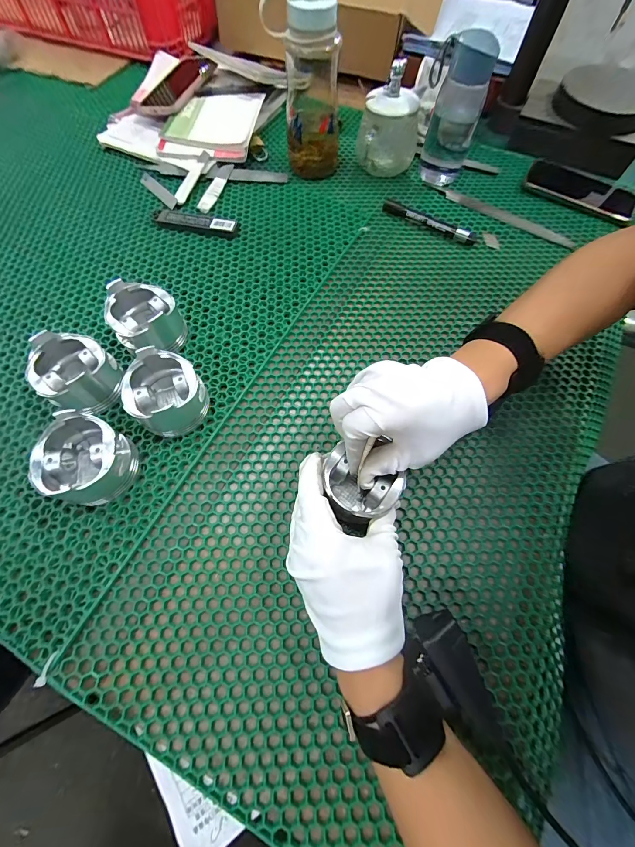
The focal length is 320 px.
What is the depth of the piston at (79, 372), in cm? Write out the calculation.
Edge pixels: (25, 372), (122, 372)
Actual size ≈ 10.1 cm
Apparent size = 122 − 25 = 97 px
Depth = focal length × actual size / apparent size = 320 × 10.1 / 97 = 33.3 cm
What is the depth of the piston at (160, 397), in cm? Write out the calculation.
Edge pixels: (165, 351), (165, 437)
Actual size ≈ 8.7 cm
Apparent size = 437 − 351 = 86 px
Depth = focal length × actual size / apparent size = 320 × 8.7 / 86 = 32.4 cm
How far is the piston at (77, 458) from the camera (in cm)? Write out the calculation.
Edge pixels: (28, 460), (139, 460)
Actual size ≈ 10.2 cm
Apparent size = 139 − 28 = 111 px
Depth = focal length × actual size / apparent size = 320 × 10.2 / 111 = 29.4 cm
